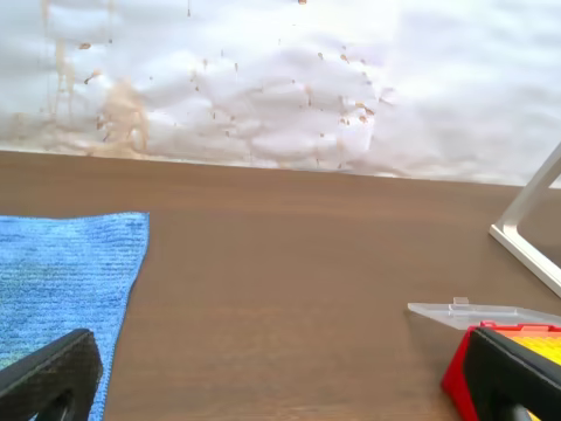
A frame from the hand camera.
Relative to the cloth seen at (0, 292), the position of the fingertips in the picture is lower.
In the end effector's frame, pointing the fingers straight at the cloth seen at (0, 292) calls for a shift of 9.3 in to the left and 4.9 in down.
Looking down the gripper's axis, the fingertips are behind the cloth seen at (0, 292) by 6.4 in.
